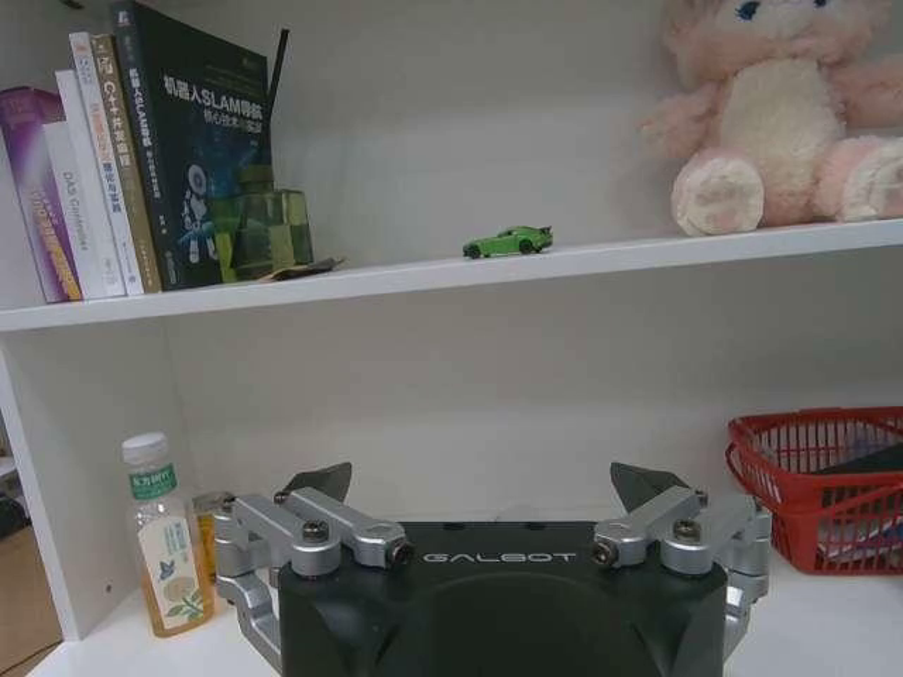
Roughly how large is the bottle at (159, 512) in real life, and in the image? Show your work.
Actual span ≈ 20.5 cm
Opposite edges: (142, 436), (186, 629)
Span in the image = sqrt((186 - 142)^2 + (629 - 436)^2) = 198 px
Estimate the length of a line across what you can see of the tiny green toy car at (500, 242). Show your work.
Actual span ≈ 7.9 cm
Opposite edges: (464, 246), (552, 238)
Span in the image = sqrt((552 - 464)^2 + (246 - 238)^2) = 88 px
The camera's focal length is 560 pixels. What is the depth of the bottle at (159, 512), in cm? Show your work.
Depth = focal length * actual span / span in the image = 560 * 20.5 / 198 = 58.0 cm
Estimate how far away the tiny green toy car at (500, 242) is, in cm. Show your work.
Depth = focal length * actual span / span in the image = 560 * 7.9 / 88 = 50.3 cm
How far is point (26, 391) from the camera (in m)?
0.53
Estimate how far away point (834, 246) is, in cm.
41.5
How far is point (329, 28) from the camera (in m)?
0.65
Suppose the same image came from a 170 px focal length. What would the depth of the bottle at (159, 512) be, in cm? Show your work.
Depth = focal length * actual span / span in the image = 170 * 20.5 / 198 = 17.6 cm
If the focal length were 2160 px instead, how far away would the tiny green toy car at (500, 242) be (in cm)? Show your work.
Depth = focal length * actual span / span in the image = 2160 * 7.9 / 88 = 193.9 cm
